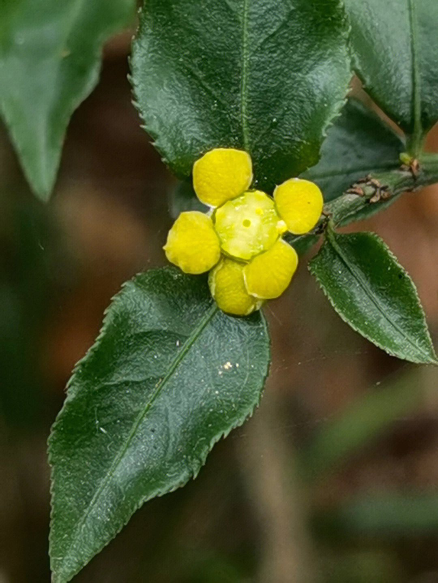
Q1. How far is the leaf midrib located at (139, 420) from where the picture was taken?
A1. Somewhere near 3.1 in.

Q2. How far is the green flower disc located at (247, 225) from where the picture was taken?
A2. Somewhere near 3.0 in.

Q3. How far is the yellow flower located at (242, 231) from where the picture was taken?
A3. Somewhere near 3.0 in.

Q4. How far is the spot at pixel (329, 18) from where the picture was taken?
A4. Somewhere near 3.0 in.

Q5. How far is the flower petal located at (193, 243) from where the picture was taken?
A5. Somewhere near 3.0 in.

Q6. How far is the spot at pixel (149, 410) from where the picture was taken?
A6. Somewhere near 3.1 in.

